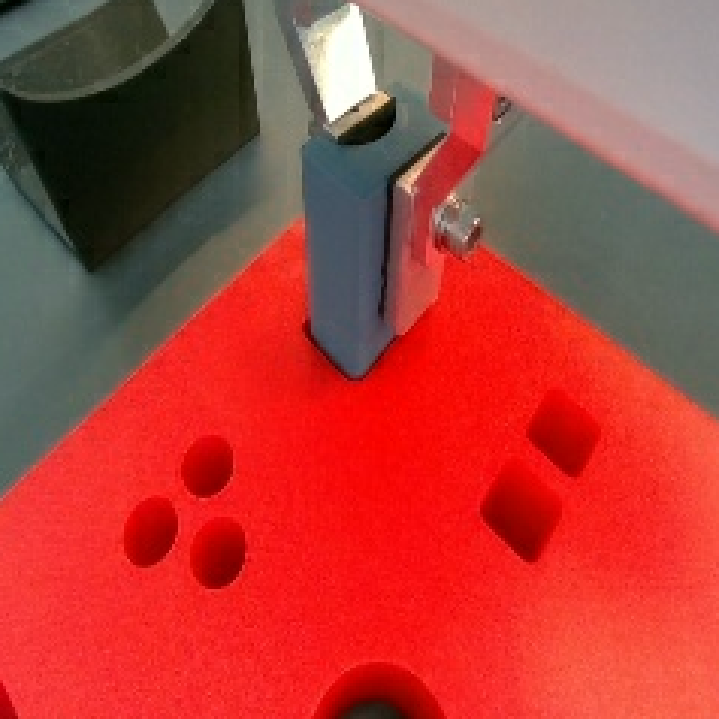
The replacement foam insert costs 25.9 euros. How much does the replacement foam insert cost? The replacement foam insert costs 25.9 euros.
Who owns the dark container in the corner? I can't tell from the photo who owns it.
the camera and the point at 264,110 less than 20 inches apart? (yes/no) Yes.
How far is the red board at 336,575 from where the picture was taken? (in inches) 4.9
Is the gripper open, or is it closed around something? Closed around a blue-grey block
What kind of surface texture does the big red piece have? Fine, matte and slightly grainy
